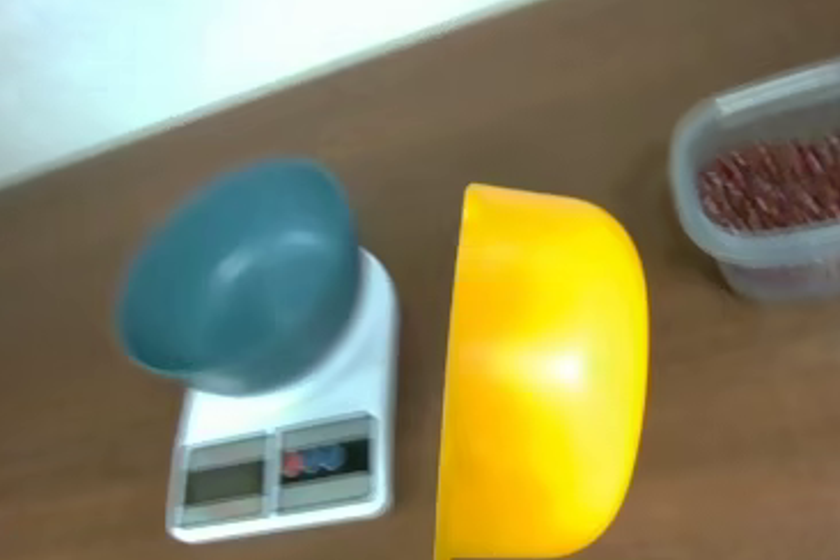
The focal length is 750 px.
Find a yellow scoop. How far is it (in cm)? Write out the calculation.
Pixel: (547, 320)
Edge pixels: (443, 418), (635, 435)
Span in pixels = √((635 − 443)² + (435 − 418)²) = 193 px
Real span ≈ 2.7 cm
Distance = focal length × real span ÷ span in pixels = 750 × 2.7 ÷ 193 = 10.5 cm
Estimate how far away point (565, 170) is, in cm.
54.8
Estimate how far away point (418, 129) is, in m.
0.64
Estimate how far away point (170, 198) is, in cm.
72.4
